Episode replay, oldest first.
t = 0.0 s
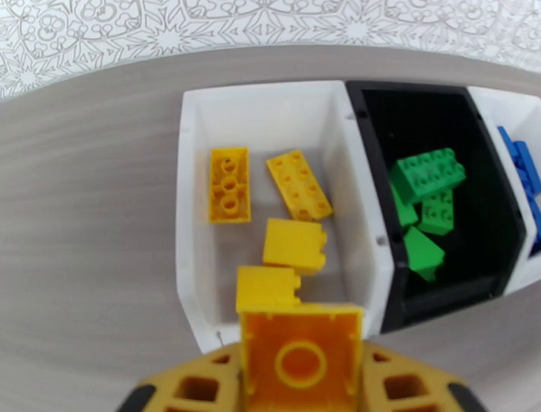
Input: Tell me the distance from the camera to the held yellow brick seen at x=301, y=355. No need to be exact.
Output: approx. 7 centimeters
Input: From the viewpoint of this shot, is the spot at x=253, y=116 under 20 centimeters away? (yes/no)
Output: no
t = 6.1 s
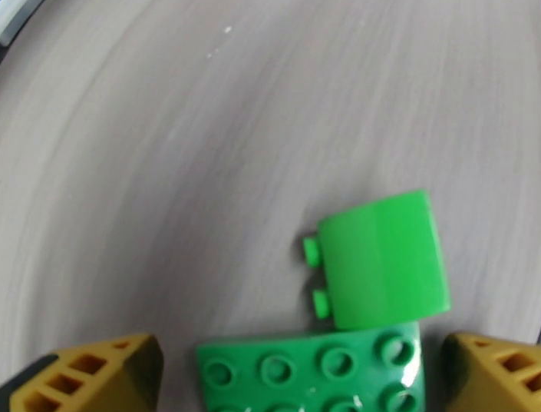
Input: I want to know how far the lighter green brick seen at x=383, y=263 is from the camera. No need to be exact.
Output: approx. 7 centimeters
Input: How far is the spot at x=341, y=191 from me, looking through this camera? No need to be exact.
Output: approx. 11 centimeters
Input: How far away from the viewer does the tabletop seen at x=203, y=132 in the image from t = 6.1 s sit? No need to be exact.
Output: approx. 12 centimeters
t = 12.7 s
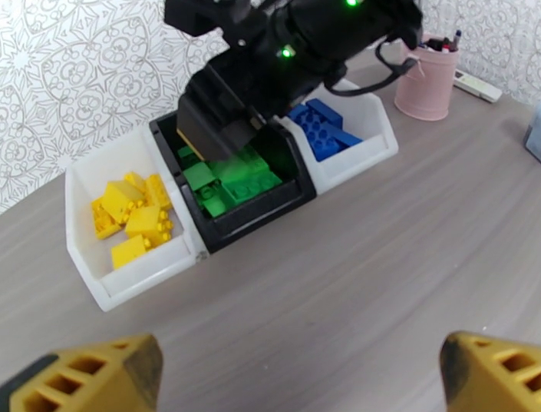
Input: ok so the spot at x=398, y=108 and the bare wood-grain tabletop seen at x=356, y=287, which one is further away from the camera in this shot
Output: the spot at x=398, y=108
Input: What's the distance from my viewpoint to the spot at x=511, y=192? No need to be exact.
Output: approx. 32 centimeters
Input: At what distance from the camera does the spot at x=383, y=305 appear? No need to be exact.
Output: approx. 26 centimeters
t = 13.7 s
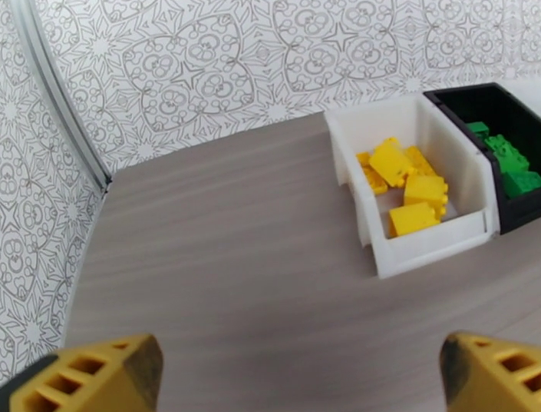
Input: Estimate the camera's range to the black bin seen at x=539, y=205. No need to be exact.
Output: approx. 22 centimeters
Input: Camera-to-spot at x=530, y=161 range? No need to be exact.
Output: approx. 27 centimeters
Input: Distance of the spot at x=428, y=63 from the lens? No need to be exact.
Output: approx. 46 centimeters
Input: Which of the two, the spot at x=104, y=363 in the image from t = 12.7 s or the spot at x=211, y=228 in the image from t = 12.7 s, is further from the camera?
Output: the spot at x=211, y=228 in the image from t = 12.7 s
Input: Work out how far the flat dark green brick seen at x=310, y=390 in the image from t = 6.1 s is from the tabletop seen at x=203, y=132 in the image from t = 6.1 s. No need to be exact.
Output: approx. 9 centimeters
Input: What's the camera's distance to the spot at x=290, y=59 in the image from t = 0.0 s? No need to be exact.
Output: approx. 34 centimeters
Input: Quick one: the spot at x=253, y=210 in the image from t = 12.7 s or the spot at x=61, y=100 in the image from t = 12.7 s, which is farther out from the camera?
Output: the spot at x=61, y=100 in the image from t = 12.7 s
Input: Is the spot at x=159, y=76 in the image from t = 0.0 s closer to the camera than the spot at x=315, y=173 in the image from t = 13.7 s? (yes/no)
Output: yes
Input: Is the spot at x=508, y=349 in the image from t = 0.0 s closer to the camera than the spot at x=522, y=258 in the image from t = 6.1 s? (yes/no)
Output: no
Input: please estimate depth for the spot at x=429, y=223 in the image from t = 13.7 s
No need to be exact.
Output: approx. 25 centimeters
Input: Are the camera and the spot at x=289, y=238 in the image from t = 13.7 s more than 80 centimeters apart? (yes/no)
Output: no
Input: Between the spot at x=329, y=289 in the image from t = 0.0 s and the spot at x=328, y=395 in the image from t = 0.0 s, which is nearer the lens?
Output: the spot at x=328, y=395 in the image from t = 0.0 s
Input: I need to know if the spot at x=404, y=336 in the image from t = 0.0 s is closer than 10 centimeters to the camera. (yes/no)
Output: no
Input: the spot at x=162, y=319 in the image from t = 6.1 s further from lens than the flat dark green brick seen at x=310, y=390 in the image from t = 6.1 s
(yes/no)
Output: yes
